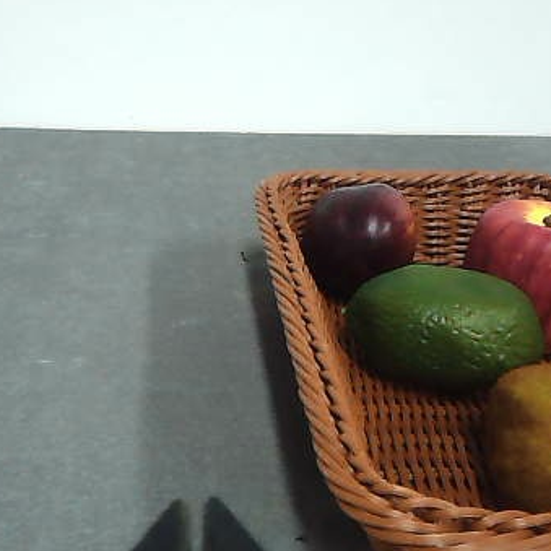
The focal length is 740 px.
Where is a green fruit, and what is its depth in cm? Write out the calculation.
Pixel: (439, 327)
Endpoints: (444, 267), (444, 389)
Size in pixels = 389 − 267 = 122 px
Real size ≈ 5.5 cm
Distance = focal length × real size / size in pixels = 740 × 5.5 / 122 = 33.4 cm
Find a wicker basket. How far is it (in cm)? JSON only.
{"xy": [397, 447], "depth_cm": 30.9}
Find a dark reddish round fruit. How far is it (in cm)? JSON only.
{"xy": [360, 233], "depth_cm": 38.5}
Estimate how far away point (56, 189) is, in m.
0.568
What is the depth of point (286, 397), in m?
0.350
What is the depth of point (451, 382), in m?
0.329
